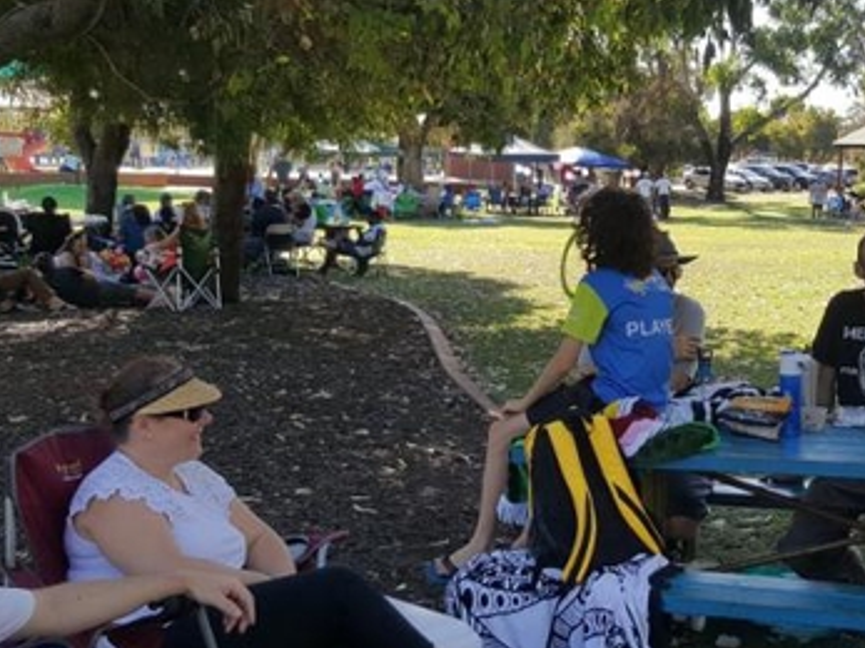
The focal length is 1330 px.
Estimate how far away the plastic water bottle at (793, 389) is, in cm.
485.2
